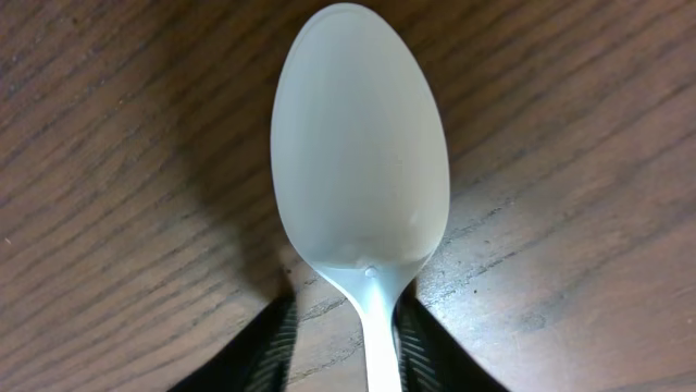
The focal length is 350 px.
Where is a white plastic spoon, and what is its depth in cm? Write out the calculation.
Pixel: (361, 173)
Endpoints: (278, 204), (448, 191)
Apparent span = √((448 - 278)² + (204 - 191)²) = 170 px
Physical span ≈ 3.6 cm
Distance = focal length × physical span / apparent span = 350 × 3.6 / 170 = 7.4 cm
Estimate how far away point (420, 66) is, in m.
0.067
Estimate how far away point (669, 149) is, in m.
0.072
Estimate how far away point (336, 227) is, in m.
0.076
